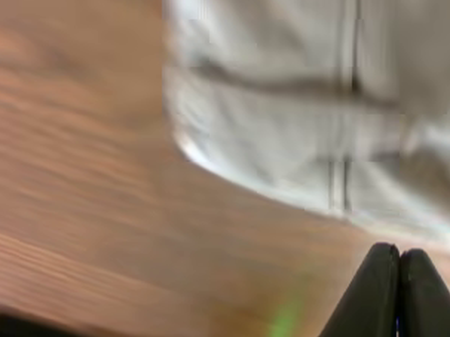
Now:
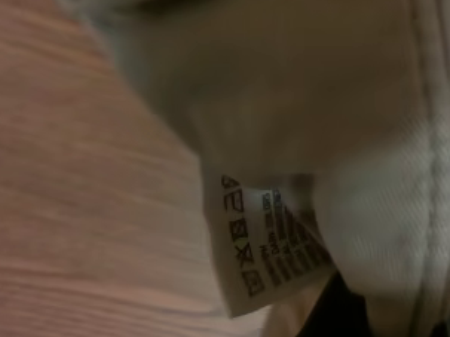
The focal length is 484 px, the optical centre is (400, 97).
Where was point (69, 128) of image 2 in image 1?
out of view
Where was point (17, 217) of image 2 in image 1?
out of view
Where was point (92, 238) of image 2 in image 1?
out of view
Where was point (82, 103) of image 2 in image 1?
out of view
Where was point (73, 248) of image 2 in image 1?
out of view
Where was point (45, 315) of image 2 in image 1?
out of view
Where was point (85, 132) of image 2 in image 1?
out of view
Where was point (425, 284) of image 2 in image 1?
on the gripper
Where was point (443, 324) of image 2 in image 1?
on the gripper
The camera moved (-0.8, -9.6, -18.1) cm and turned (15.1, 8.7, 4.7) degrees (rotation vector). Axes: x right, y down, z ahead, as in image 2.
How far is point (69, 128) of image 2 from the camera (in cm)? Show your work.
In image 1: out of view, so can't triangulate
Estimated depth: about 27.4 cm
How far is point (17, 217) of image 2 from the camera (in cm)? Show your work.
In image 1: out of view, so can't triangulate
Estimated depth: about 29.3 cm
